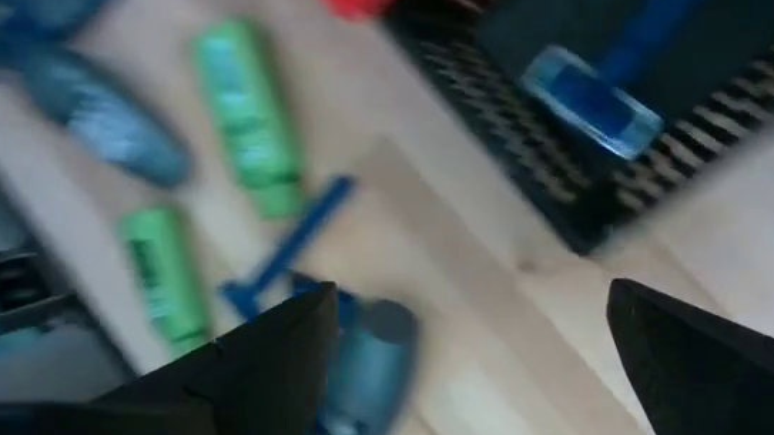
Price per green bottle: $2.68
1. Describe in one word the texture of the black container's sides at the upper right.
Woven
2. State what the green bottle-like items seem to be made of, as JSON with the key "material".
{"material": "plastic"}
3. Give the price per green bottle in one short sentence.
Each green bottle costs $2.68.
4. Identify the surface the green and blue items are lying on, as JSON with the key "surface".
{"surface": "light wooden tabletop or board"}
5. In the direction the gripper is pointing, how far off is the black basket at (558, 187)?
0.056 m
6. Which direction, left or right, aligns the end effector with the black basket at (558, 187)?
Right
